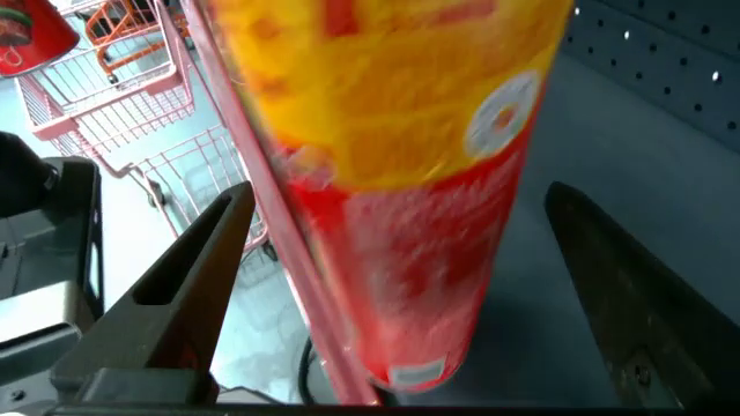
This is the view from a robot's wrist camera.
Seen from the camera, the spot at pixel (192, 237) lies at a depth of 9cm.
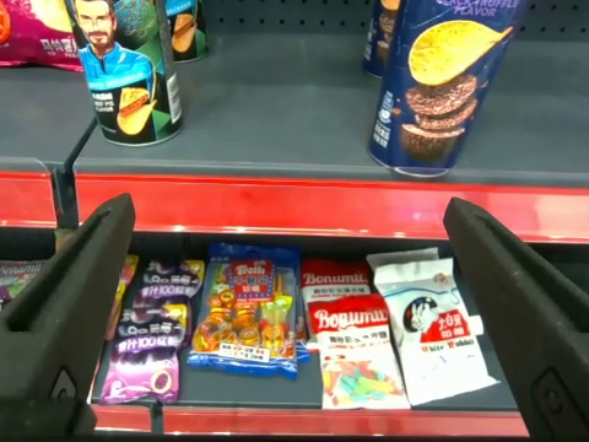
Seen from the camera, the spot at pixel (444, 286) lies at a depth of 68cm.
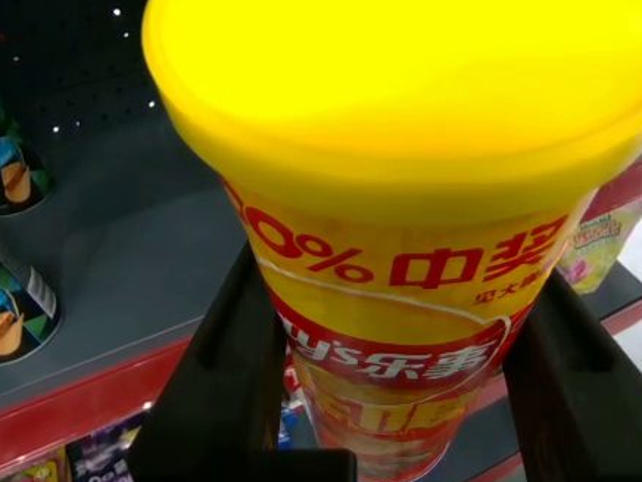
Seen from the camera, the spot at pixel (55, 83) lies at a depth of 49cm.
